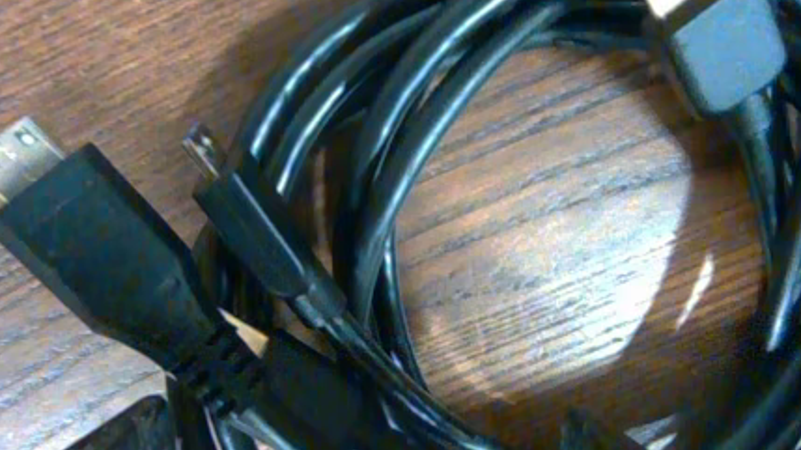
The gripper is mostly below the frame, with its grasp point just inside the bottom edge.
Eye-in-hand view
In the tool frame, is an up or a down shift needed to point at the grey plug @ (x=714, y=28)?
Up.
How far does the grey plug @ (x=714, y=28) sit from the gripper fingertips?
Approx. 3.0 inches.
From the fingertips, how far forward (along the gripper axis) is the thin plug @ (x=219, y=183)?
Approx. 0.3 inches.
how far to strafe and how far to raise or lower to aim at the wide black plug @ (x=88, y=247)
Left: 1.5 inches; up: 1.3 inches.
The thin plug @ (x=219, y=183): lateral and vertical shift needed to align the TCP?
Left: 0.8 inches; up: 1.5 inches.
